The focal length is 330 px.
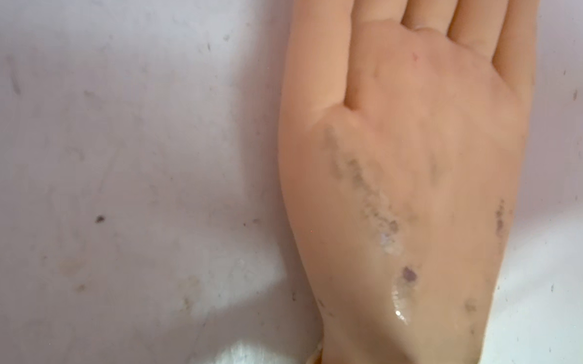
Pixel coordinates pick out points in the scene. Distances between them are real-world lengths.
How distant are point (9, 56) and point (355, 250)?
0.273 ft

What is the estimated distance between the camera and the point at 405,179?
88 mm

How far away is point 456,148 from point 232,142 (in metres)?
0.064

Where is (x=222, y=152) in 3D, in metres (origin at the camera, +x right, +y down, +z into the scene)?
(-0.018, -0.007, 0.090)

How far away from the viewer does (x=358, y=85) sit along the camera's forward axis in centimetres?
9.0

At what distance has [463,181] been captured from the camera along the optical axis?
0.320ft

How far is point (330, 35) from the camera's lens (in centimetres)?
8.5

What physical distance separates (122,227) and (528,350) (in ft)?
0.921

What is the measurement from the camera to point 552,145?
0.705 feet

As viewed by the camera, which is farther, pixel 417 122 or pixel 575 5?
pixel 575 5

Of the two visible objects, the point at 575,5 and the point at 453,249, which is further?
the point at 575,5

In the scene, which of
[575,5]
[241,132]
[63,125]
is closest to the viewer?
[63,125]

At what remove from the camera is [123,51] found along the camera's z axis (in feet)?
0.253

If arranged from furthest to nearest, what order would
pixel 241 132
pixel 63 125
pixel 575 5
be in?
pixel 575 5
pixel 241 132
pixel 63 125

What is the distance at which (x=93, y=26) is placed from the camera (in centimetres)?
7.4

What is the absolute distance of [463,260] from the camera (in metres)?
0.098

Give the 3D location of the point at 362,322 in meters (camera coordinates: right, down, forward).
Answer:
(0.020, 0.038, 0.091)

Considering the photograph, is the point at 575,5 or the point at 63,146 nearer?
the point at 63,146

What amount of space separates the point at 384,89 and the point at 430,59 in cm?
1.9

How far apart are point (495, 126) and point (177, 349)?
114 mm

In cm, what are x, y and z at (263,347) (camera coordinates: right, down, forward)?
(-0.9, 5.2, 10.5)

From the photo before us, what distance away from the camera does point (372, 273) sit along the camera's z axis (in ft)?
0.283

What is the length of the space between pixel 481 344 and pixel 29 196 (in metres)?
0.134
